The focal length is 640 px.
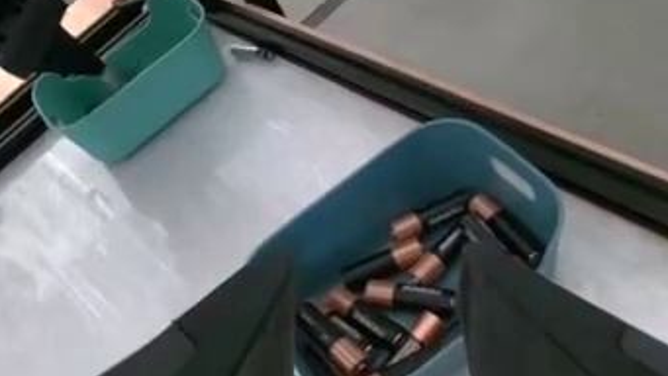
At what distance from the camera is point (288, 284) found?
88 mm

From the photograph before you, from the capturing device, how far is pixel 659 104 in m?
1.377

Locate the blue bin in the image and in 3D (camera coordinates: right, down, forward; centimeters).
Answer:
(414, 286), at (4.3, 5.2, 34.0)

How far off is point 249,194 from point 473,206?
171 mm

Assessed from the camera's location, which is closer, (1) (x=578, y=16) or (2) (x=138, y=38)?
(2) (x=138, y=38)

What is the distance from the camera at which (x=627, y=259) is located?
32.8cm

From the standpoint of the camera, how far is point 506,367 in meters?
0.088

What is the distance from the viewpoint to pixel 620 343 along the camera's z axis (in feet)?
0.225

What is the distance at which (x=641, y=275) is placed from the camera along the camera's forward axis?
320 mm

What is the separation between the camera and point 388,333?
0.331 m

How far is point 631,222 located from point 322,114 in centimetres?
23.2

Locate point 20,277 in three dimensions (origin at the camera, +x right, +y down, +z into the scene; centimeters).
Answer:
(-24.8, 7.0, 49.5)

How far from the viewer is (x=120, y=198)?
0.507 metres

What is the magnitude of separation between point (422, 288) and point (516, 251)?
53 millimetres

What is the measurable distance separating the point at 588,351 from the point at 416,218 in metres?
0.298

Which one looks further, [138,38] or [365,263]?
[138,38]

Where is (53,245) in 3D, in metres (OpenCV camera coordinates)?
(-0.225, 0.046, 0.503)

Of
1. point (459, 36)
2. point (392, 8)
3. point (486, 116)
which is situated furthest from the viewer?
point (392, 8)
